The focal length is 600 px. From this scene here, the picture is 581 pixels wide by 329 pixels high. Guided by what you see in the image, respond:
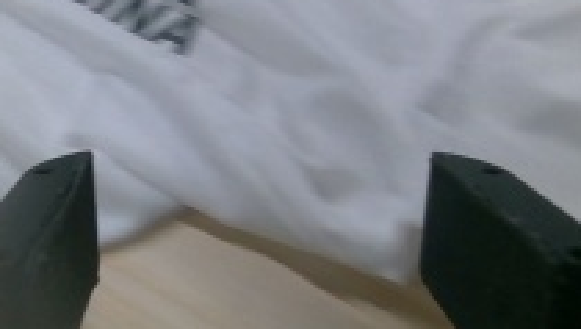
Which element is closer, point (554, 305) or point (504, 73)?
point (554, 305)

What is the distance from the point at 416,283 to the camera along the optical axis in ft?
0.49

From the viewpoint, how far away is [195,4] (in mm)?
193

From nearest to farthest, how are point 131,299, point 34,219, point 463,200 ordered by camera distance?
point 34,219 < point 463,200 < point 131,299

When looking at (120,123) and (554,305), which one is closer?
(554,305)

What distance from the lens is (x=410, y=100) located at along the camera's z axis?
18.0 cm

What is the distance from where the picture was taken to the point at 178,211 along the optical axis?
15.8cm

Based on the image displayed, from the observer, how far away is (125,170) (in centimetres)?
16.3

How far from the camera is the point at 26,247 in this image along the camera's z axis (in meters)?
0.07

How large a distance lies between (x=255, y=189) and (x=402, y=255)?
0.04 m

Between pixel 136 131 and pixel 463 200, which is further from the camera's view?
pixel 136 131

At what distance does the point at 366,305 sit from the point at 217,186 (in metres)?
0.05

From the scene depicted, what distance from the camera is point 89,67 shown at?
18.3 cm

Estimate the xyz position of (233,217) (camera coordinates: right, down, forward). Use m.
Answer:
(-0.015, 0.014, 0.156)

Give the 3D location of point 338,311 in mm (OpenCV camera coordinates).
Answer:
(11, 34, 145)

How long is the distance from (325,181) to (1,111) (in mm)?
97

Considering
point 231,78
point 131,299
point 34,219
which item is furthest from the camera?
point 231,78

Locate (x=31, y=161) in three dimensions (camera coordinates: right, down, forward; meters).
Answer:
(-0.073, -0.001, 0.162)

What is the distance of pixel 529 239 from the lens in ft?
0.26

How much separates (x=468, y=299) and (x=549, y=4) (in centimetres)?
14.4

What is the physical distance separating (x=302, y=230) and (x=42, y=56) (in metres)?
0.10

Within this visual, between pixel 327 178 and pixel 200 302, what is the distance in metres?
0.05

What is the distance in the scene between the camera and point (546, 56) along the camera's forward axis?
191mm
